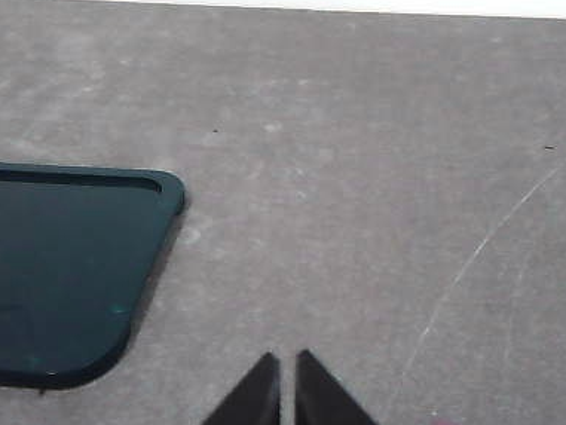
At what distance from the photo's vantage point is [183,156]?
43.3 cm

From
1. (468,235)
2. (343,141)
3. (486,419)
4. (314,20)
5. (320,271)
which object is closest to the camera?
(486,419)

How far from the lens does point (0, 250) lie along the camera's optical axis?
34.0 cm

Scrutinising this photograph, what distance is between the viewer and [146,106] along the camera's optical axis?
0.50 meters

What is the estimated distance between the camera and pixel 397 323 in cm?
30.5

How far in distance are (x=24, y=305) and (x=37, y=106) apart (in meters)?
0.23

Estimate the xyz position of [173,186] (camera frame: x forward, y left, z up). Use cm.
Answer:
(38.9, 6.4, 1.5)

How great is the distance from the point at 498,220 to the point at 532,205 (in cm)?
2.9

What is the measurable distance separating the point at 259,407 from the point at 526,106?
0.46 meters

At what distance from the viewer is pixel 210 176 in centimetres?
41.3

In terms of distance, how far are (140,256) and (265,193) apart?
3.65 inches

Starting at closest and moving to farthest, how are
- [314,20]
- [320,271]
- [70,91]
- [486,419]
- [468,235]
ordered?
1. [486,419]
2. [320,271]
3. [468,235]
4. [70,91]
5. [314,20]

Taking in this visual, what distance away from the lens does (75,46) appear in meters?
0.60

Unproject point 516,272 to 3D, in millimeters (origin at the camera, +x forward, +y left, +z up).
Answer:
(337, -117, -30)

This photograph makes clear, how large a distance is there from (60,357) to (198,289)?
2.84 inches

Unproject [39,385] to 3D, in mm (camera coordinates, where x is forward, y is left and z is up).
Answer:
(269, 98, -69)

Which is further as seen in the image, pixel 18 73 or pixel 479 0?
pixel 479 0

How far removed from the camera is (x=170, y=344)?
0.956 ft

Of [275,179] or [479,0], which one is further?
[479,0]

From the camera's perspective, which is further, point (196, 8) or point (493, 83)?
point (196, 8)

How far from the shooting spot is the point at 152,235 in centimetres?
35.0

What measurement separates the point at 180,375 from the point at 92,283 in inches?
2.87

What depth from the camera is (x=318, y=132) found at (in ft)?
1.53
